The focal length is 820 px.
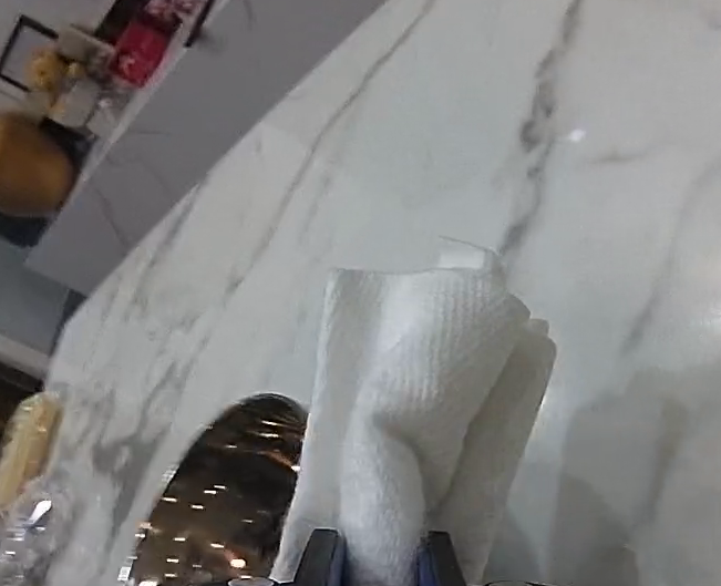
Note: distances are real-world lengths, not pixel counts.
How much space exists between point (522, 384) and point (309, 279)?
26.7 cm

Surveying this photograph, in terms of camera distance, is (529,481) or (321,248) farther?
(321,248)

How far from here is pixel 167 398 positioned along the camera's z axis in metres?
0.517

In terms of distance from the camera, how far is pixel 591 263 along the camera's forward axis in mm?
248

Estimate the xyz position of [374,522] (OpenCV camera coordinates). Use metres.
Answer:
(0.002, 0.036, 0.127)

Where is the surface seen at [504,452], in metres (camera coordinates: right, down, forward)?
(0.027, 0.029, 0.150)

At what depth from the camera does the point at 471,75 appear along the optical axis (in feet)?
1.208

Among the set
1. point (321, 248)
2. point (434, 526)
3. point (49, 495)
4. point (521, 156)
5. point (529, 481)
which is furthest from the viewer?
point (49, 495)

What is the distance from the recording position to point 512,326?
14.6cm

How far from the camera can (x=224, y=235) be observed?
0.562 meters

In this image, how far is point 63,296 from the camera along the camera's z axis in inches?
109.24

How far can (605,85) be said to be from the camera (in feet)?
0.923

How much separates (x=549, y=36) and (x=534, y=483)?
192mm

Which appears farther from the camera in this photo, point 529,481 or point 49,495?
point 49,495

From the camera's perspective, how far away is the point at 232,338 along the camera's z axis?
1.528 feet

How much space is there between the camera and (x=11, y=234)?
258.3 cm

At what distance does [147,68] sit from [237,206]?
5.156ft

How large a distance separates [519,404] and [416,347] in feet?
0.089

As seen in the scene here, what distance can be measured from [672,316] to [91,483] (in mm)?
488

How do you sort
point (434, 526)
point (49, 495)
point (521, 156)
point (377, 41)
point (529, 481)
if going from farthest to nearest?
point (49, 495) → point (377, 41) → point (521, 156) → point (529, 481) → point (434, 526)

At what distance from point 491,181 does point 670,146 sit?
0.289 feet

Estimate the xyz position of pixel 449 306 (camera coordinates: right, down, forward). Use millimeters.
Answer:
(15, 2, 142)

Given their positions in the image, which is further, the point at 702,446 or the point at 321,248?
the point at 321,248
